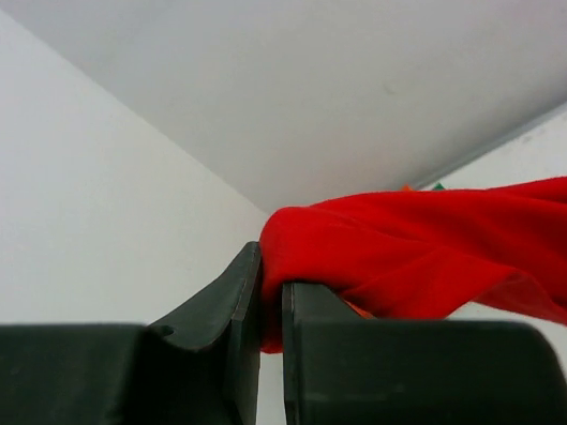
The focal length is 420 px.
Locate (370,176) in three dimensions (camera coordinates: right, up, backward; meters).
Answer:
(0.182, 0.076, -0.863)

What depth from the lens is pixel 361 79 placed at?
2.324 ft

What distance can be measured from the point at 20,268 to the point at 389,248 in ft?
1.542

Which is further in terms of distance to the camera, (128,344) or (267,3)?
(267,3)

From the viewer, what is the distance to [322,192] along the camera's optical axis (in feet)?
2.927

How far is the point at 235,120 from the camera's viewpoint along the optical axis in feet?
2.488

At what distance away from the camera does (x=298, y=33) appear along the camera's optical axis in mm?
649

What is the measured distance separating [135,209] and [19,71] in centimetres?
24.7

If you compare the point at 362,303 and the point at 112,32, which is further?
the point at 112,32

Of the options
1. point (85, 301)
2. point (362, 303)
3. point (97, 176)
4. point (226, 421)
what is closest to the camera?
point (226, 421)

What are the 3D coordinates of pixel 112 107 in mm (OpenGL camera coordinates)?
(-286, 175, -692)

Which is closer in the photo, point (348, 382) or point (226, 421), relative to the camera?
point (348, 382)

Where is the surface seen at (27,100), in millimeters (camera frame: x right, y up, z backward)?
(-349, 153, -564)

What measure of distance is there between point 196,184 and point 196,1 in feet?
1.032

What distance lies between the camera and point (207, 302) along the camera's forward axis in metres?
0.089

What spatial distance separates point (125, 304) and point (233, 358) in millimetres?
513

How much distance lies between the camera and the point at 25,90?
0.568 m

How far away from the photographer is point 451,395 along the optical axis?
29 millimetres

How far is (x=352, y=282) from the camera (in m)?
0.105

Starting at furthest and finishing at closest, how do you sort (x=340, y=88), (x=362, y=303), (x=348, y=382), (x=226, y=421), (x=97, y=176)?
(x=340, y=88), (x=97, y=176), (x=362, y=303), (x=226, y=421), (x=348, y=382)

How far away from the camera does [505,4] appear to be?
627 mm

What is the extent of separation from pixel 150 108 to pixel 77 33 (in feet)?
0.521

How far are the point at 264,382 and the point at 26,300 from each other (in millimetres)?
375
